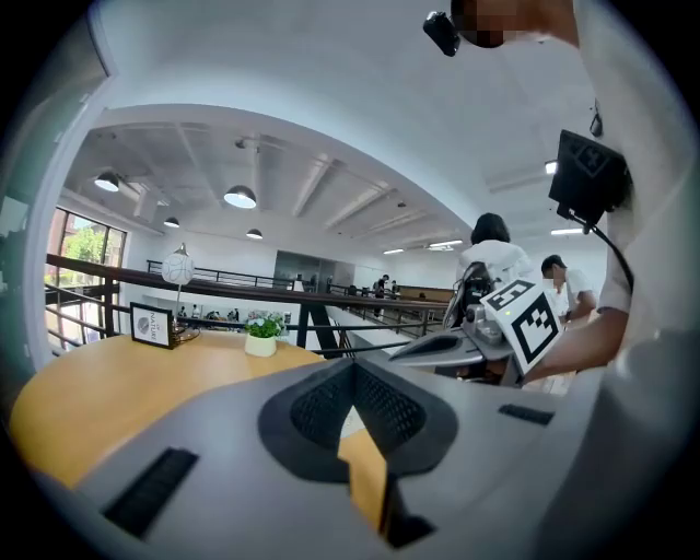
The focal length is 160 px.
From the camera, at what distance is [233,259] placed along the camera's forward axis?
5022 mm

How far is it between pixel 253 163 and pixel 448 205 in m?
3.811

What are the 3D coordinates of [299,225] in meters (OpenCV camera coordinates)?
(-1.917, -2.001, 5.777)

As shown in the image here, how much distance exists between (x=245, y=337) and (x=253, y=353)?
0.198 m

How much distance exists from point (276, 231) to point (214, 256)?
91.84 inches

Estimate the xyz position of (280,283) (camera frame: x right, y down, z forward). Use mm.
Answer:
(-2636, 149, 5882)

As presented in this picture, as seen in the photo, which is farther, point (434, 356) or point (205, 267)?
point (205, 267)

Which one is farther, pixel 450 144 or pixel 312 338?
pixel 312 338

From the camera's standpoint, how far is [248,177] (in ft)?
10.726

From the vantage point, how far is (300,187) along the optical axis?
3914 millimetres

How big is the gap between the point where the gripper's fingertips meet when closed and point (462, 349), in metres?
0.131

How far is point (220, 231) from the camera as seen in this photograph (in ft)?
14.863

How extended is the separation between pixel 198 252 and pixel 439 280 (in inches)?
329.58

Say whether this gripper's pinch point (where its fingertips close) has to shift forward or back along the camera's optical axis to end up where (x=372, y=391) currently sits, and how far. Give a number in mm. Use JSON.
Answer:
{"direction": "back", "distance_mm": 26}

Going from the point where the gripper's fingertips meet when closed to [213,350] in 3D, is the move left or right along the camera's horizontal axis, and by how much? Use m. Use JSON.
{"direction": "left", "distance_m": 0.531}

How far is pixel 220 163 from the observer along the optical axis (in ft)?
8.552

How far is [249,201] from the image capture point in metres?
2.114

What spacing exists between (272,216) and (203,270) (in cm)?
304.8

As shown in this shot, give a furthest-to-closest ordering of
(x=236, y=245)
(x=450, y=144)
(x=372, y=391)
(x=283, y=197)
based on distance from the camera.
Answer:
(x=236, y=245), (x=283, y=197), (x=450, y=144), (x=372, y=391)

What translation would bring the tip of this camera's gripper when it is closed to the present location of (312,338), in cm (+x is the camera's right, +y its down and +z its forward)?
(-94.4, 136.6, 368.8)

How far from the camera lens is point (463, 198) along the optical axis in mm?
1934

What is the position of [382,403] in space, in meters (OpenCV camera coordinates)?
(0.017, 0.066, 0.075)

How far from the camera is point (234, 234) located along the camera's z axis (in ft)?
15.720

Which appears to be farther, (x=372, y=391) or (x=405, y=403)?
(x=372, y=391)

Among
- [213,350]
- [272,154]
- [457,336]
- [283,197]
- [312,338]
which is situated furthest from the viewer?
[283,197]

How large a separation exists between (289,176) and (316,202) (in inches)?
51.38

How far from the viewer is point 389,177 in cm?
136.3
